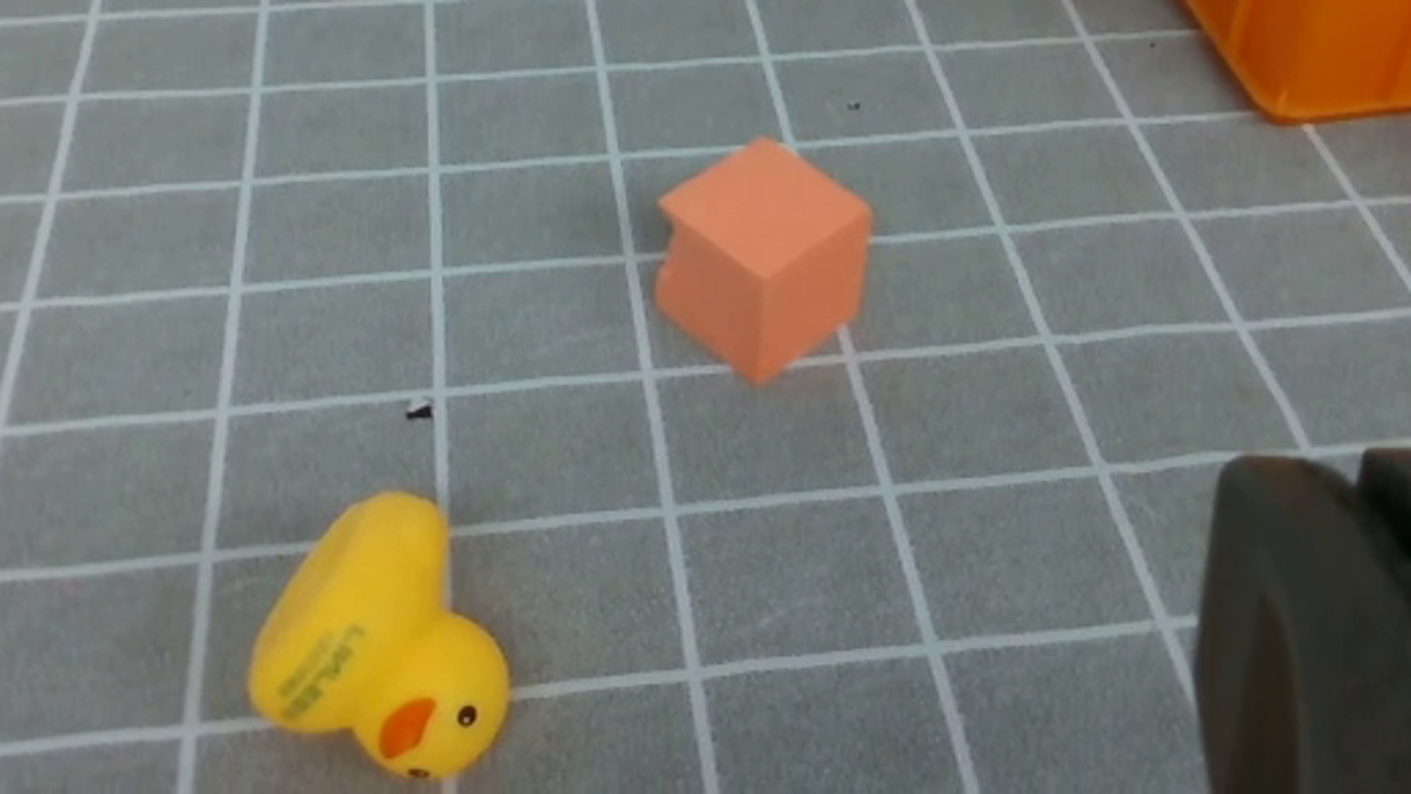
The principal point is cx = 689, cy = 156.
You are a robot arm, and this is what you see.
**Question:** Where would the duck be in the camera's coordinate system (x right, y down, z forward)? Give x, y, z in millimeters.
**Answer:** (-55, 93, 296)

